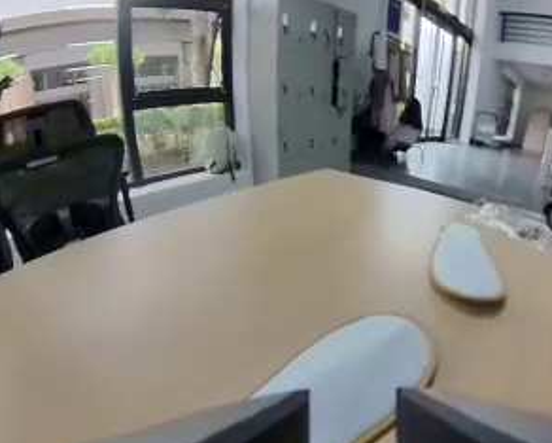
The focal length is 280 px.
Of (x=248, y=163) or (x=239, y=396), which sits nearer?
(x=239, y=396)

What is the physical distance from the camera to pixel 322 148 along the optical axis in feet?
8.291

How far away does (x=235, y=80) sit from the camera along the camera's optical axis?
250.7 cm

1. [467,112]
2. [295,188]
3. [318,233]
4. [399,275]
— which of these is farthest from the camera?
[467,112]

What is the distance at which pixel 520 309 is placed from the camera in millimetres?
258

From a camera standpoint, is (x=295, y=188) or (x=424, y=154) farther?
(x=424, y=154)

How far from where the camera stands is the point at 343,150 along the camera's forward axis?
269.4 centimetres

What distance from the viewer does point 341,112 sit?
2536mm

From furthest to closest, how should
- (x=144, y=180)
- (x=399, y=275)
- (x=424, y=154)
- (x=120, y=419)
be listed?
(x=424, y=154) → (x=144, y=180) → (x=399, y=275) → (x=120, y=419)

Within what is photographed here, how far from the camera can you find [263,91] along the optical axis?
2.228 metres

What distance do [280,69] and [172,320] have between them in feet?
7.091

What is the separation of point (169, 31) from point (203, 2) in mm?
376

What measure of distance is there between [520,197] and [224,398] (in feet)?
10.167

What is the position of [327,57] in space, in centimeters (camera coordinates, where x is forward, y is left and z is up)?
(226.9, -39.1, 140.6)

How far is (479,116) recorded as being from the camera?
5.335m

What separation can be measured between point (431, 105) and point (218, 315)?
5859 millimetres

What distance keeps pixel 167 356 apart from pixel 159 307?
0.086 metres

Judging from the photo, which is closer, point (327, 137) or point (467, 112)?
point (327, 137)

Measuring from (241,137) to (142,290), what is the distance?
7.887 ft

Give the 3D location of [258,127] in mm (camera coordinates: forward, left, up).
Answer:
(2402, 163, 785)

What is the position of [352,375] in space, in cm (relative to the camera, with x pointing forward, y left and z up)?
(20.7, -5.9, -12.7)

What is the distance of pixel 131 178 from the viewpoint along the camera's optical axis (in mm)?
2327

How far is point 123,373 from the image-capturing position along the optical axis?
0.247 metres
